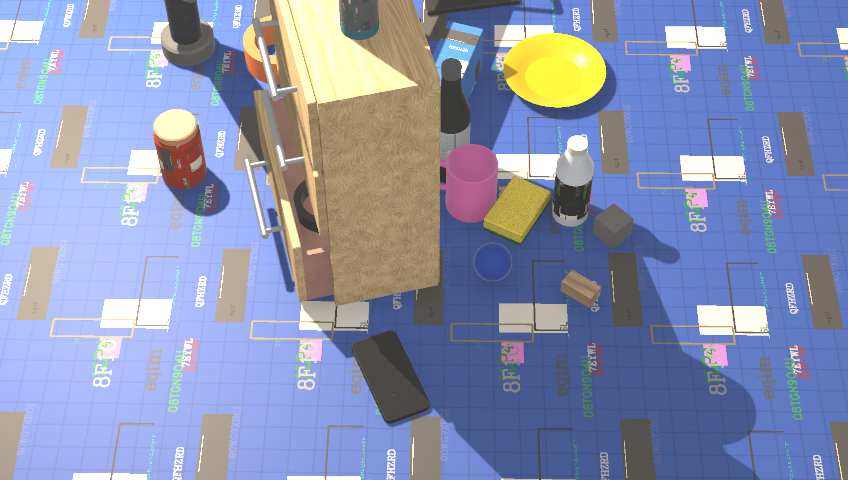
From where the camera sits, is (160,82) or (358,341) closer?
(358,341)

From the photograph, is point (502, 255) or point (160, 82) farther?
point (160, 82)

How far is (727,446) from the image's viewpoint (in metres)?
2.079

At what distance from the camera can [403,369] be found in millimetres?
2148

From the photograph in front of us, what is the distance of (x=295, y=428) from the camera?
6.889ft

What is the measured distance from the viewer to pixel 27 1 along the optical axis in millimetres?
2624

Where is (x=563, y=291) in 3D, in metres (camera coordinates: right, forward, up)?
(0.206, 2.235, -0.076)

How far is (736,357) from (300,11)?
79.0cm

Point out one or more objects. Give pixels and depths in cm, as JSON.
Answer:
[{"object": "ball", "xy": [492, 262], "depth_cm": 221.0}, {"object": "phone", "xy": [390, 376], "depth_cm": 214.1}]

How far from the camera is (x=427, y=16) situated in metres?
2.596

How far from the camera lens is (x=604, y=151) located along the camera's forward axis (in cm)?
240.8

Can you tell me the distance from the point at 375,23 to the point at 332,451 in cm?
58.7

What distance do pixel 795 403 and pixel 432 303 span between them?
0.536 metres

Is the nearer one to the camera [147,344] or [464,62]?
[147,344]

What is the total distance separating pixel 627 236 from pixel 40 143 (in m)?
0.943

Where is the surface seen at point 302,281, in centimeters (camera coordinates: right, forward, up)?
(-17.5, 218.1, -6.0)

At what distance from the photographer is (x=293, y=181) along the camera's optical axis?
2357 mm

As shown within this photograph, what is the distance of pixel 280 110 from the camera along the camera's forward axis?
2.334m
